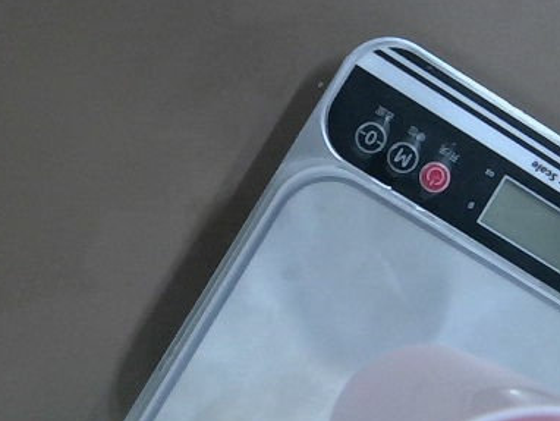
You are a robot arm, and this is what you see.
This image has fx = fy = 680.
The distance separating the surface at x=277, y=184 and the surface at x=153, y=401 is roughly 0.09 m.
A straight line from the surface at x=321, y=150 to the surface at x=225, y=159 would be 0.04 m long.
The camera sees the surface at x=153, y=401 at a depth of 0.25 m.
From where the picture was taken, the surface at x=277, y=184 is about 0.25 m away.
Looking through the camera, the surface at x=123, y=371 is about 0.28 m away.
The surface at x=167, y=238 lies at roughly 0.28 m from the camera.
